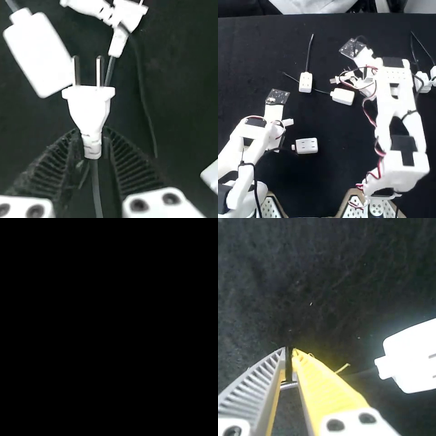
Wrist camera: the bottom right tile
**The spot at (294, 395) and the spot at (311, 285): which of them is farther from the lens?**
the spot at (294, 395)

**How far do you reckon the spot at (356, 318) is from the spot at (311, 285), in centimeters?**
2.9 centimeters

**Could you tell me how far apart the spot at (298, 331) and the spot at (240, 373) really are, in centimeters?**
4.2 centimeters

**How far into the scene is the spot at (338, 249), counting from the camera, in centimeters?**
9.5 centimeters

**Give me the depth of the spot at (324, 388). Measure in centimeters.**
8.8 centimeters

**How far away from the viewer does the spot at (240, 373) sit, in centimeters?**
11.4 centimeters

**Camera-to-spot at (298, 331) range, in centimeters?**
10.8 centimeters

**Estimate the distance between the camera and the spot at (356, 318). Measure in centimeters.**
10.8 centimeters

